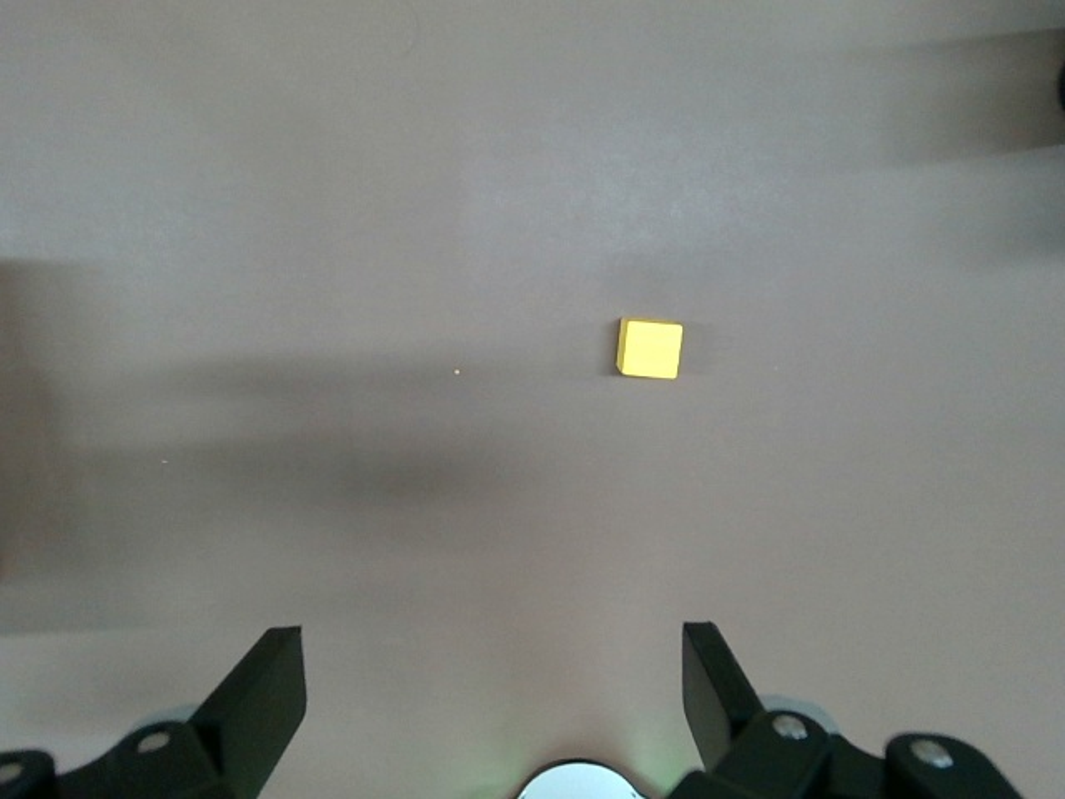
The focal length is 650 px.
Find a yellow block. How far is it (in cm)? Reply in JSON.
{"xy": [649, 342], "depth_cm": 57.9}
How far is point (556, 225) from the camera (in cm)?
60.4
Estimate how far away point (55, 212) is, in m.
0.603
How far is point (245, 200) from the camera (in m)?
0.600
